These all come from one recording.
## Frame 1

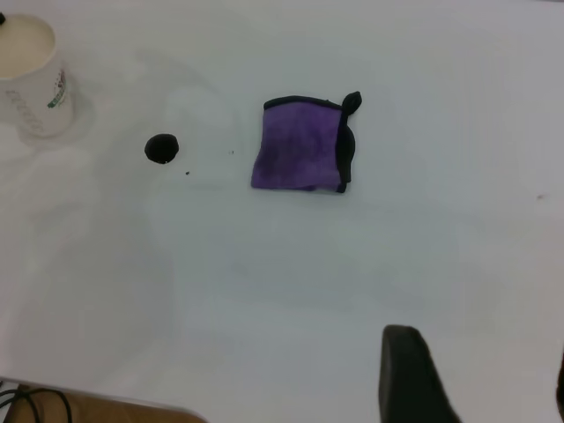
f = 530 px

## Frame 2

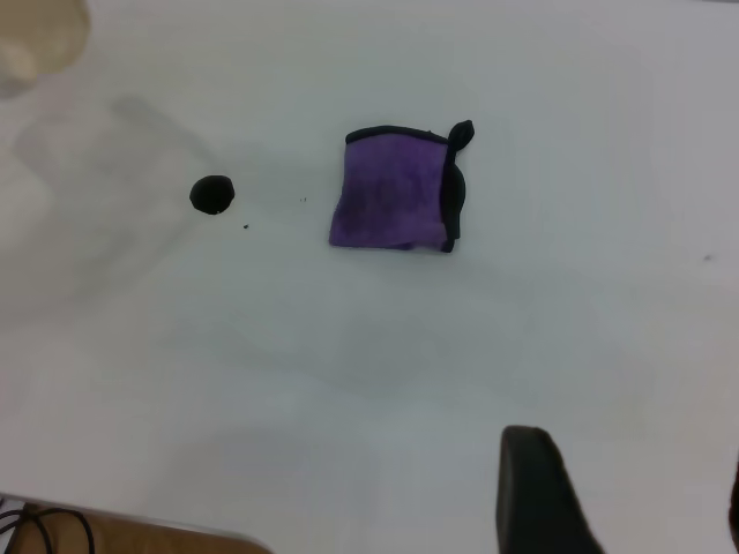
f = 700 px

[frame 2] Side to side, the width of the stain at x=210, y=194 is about 3.8 centimeters.
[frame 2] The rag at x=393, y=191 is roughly 10.6 centimeters across.
